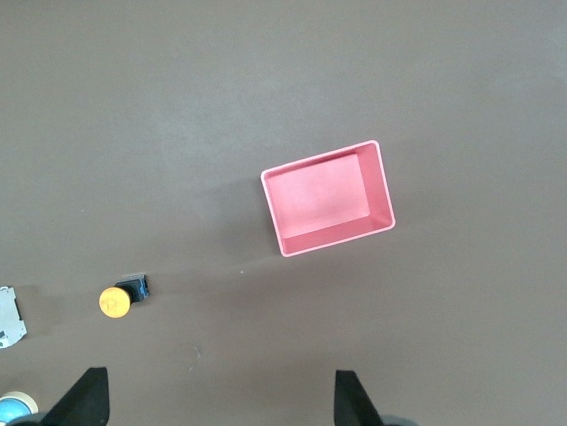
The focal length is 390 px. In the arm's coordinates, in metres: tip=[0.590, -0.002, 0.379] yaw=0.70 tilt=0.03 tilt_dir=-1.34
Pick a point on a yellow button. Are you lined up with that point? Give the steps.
Yellow button: at (114, 298)
Where the gripper would land: (244, 244)
Gap right in the image ≈ -0.157 m
Gap up in the image ≈ -0.052 m
Image right, in the arm's axes = (cos(yaw), sin(yaw)) = (cos(0.70), sin(0.70)) = (0.765, 0.644)
Image up, in the arm's axes = (-sin(yaw), cos(yaw)) = (-0.644, 0.765)
Move = gap right × image right + gap up × image up = -0.157 × (0.765, 0.644) + (-0.052) × (-0.644, 0.765) = (-0.087, -0.141) m
Goal = tip + move = (0.590, -0.002) + (-0.087, -0.141) = (0.503, -0.143) m
Length of the move = √((-0.087)² + (-0.141)²) = 0.166 m
Lined up (within 0.02 m)? 0.166 ≥ 0.02, so no
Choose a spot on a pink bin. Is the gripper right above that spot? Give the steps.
Pink bin: at (329, 198)
Where the gripper would land: (244, 244)
Gap right in the image ≈ 0.119 m
Gap up in the image ≈ 0.063 m
Image right, in the arm's axes = (cos(yaw), sin(yaw)) = (cos(0.70), sin(0.70)) = (0.765, 0.644)
Image up, in the arm's axes = (-sin(yaw), cos(yaw)) = (-0.644, 0.765)
Move = gap right × image right + gap up × image up = 0.119 × (0.765, 0.644) + 0.063 × (-0.644, 0.765) = (0.050, 0.125) m
Goal = tip + move = (0.590, -0.002) + (0.050, 0.125) = (0.640, 0.123) m
Length of the move = √(0.050² + 0.125²) = 0.135 m
Lined up (within 0.02 m)? 0.135 ≥ 0.02, so no
